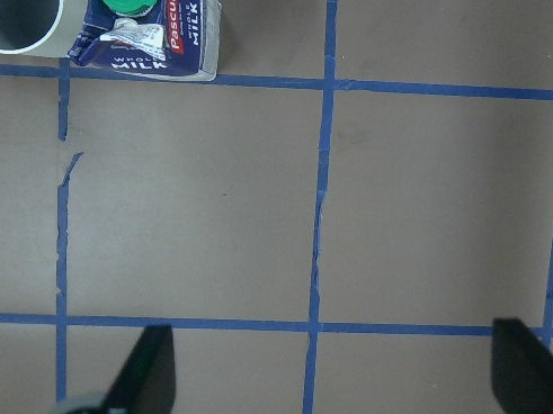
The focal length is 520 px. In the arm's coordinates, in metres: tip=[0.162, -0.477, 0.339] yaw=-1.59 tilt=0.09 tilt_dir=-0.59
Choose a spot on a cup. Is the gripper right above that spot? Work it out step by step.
Cup: at (14, 2)
Spot straight below the gripper: (287, 189)
Gap right in the picture ≈ -0.241 m
Gap up in the picture ≈ 0.175 m
Picture right, in the arm's axes = (cos(yaw), sin(yaw)) = (cos(-1.59), sin(-1.59)) = (-0.019, -1.000)
Picture up, in the arm's axes = (-sin(yaw), cos(yaw)) = (1.000, -0.019)
Move = gap right × picture right + gap up × picture up = -0.241 × (-0.019, -1.000) + 0.175 × (1.000, -0.019) = (0.180, 0.238) m
Goal = tip + move = (0.162, -0.477) + (0.180, 0.238) = (0.342, -0.239) m
Length of the move = √(0.180² + 0.238²) = 0.298 m
Lined up (within 0.02 m)? 0.298 ≥ 0.02, so no
